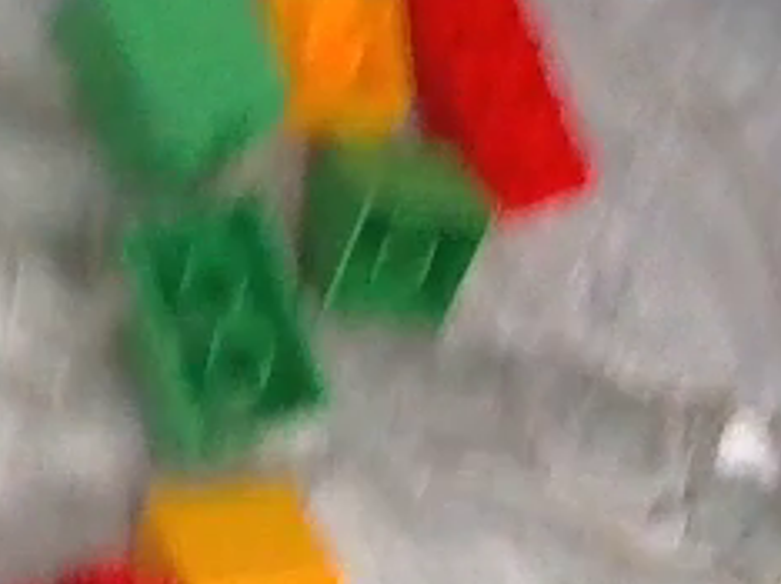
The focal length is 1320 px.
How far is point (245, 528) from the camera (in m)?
0.254
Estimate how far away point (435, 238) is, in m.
0.287
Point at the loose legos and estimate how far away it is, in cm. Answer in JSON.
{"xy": [272, 325], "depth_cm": 26.6}
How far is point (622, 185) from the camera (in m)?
0.345
